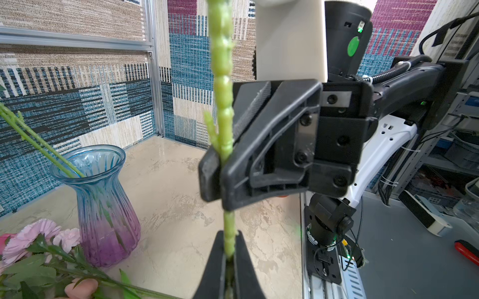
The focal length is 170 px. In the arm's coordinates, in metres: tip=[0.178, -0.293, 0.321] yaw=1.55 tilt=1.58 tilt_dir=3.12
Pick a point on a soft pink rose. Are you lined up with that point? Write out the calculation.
Soft pink rose: at (68, 236)
Spot straight below the gripper: (231, 239)
Error right in the picture ≈ -0.320 m
Error up in the picture ≈ 0.174 m
Picture right, in the arm's axes = (cos(yaw), sin(yaw)) = (cos(1.55), sin(1.55)) = (0.021, 1.000)
Picture up, in the arm's axes = (-sin(yaw), cos(yaw)) = (-1.000, 0.021)
Move = error right × picture right + error up × picture up = -0.320 × (0.021, 1.000) + 0.174 × (-1.000, 0.021) = (-0.181, -0.316) m
Target = tip + move = (0.178, -0.293) + (-0.181, -0.316) = (-0.003, -0.609) m
Distance to move = √((-0.181)² + (-0.316)²) = 0.364 m
Lined up (within 0.02 m)? 0.364 ≥ 0.02, so no
